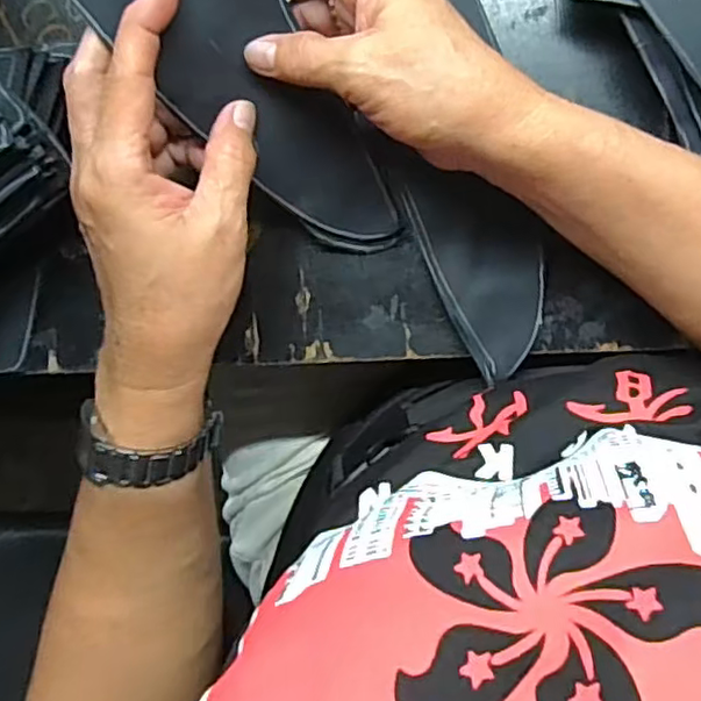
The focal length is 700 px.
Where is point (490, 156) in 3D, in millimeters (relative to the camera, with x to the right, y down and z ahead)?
(54, -75, 256)

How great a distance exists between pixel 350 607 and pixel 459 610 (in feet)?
0.111

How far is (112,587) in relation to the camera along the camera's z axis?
32.4 cm

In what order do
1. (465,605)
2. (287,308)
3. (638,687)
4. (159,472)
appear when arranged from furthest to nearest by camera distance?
(287,308) > (159,472) > (465,605) > (638,687)

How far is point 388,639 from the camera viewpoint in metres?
0.220

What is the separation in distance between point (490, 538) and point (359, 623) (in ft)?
0.151

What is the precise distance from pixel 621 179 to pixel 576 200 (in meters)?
0.019

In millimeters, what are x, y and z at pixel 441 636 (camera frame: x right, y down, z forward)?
(26, 78, 217)

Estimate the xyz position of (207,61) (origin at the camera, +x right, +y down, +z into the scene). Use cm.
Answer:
(-6.1, -12.5, 28.3)

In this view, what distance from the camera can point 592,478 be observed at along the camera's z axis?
237mm

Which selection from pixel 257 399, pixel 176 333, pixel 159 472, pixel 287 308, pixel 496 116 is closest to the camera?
pixel 496 116

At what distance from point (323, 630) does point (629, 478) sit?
0.106m

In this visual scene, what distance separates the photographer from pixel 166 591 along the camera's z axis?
0.332m

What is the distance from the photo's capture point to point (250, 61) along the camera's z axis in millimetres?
281

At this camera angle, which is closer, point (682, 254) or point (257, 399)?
point (682, 254)

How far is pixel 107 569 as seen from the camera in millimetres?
324

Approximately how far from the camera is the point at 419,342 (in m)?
0.346

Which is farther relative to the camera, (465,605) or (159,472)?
(159,472)

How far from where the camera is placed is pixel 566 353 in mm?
336

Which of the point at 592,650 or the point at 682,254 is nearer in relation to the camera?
the point at 592,650

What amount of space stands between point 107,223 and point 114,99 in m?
0.048

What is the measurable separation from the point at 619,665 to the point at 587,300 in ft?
0.579

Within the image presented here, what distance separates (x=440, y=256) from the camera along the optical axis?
330mm
